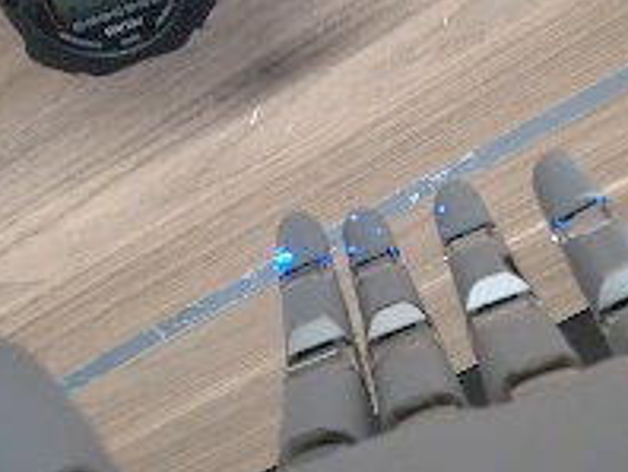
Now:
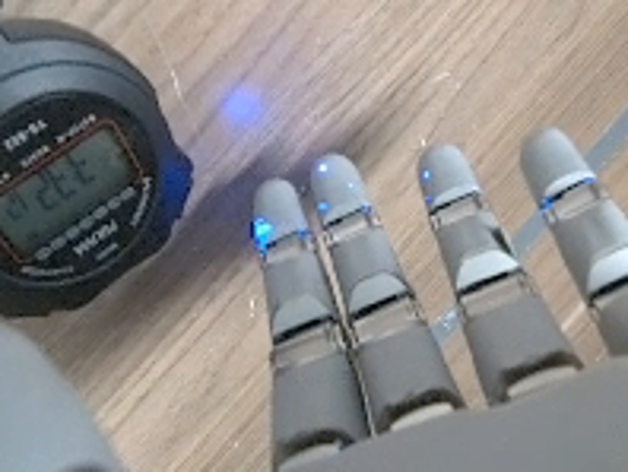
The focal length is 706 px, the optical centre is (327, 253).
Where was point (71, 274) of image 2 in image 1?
[98, 49]
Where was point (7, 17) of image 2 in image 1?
out of view
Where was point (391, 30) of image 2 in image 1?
out of view
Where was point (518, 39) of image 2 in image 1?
out of view
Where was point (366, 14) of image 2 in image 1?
out of view
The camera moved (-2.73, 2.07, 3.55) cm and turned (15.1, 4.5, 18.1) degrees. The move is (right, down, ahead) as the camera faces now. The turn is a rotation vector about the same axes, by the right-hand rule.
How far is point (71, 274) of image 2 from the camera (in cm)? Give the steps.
In image 1: (98, 49)
Lens distortion: small, but non-square pixels can throw off triangulation
Depth: about 17.3 cm
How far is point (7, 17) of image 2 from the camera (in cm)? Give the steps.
In image 1: out of view, so can't triangulate
Depth: about 15.3 cm
